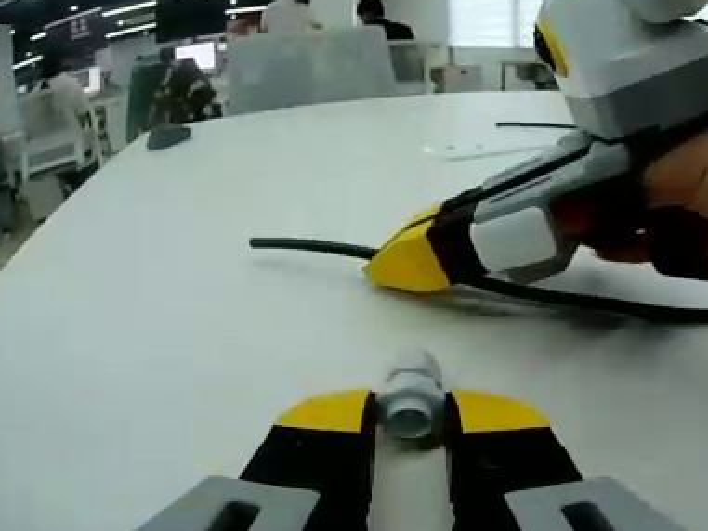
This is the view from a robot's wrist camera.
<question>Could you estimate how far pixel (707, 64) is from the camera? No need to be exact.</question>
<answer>3 in</answer>
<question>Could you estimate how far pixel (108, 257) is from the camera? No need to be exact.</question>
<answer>10 in</answer>
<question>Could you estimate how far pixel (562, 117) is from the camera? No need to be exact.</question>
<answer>25 in</answer>
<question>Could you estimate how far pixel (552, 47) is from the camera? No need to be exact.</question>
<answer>5 in</answer>
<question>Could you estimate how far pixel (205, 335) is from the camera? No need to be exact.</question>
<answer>7 in</answer>
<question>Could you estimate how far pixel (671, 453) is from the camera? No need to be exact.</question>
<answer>3 in</answer>
